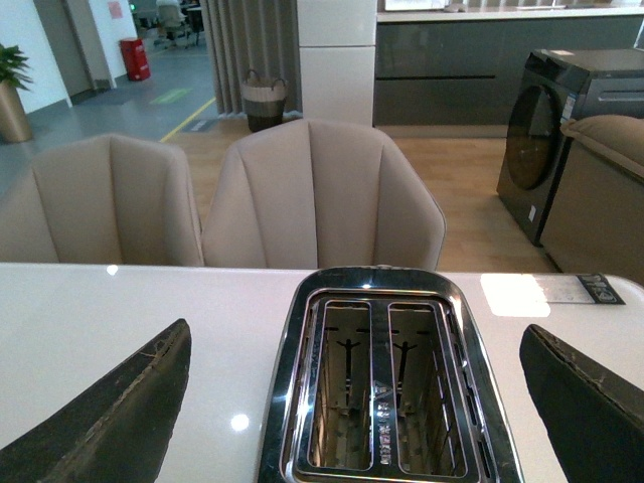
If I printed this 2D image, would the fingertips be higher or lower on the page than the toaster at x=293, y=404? The fingertips are higher in the 2D image.
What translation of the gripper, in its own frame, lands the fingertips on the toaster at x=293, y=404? 27 mm to the left, 149 mm down and 97 mm forward to reach the toaster at x=293, y=404.
